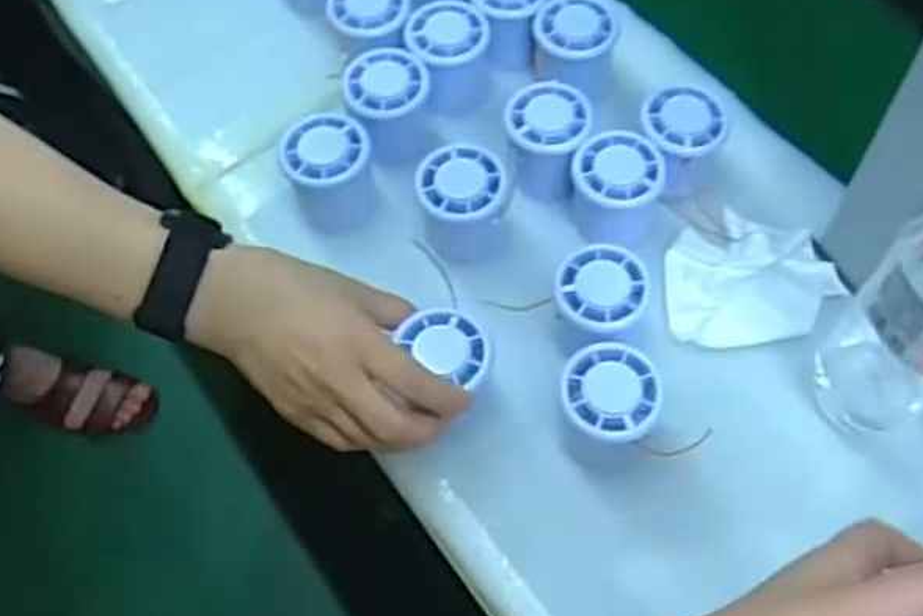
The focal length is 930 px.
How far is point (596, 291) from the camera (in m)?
0.52
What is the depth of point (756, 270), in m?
0.56
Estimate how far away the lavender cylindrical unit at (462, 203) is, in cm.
57.6
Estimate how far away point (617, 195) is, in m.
0.56
